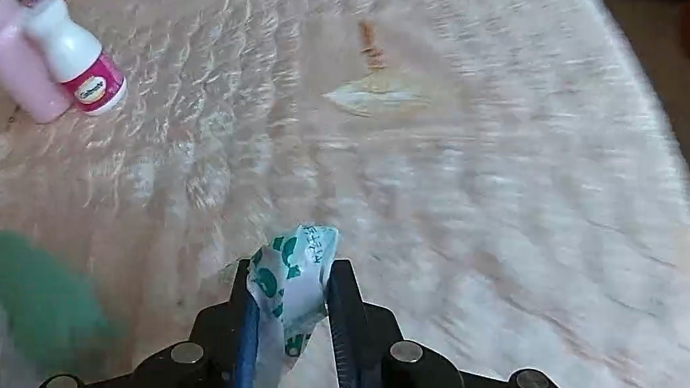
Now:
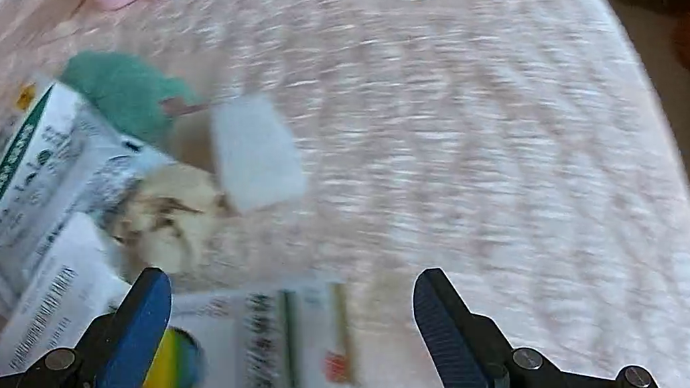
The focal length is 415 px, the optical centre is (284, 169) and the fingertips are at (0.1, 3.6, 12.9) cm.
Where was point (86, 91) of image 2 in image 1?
[3, 301]
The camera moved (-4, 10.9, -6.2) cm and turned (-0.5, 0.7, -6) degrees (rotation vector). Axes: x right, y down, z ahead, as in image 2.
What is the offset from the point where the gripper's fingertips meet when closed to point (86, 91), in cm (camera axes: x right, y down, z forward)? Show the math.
Match in image 1: (3, 301)
Lens distortion: too large to triangulate
Estimated depth ≈ 24.3 cm
Right of the camera ≈ -12.9 cm
Down from the camera ≈ -5.1 cm
From the fingertips = (right, down, depth) − fingertips = (-12.9, -5.1, 24.3) − (0.1, 3.6, 12.9) = (-13.0, -8.7, 11.4) cm
If I closed now, would that point be between the fingertips? no
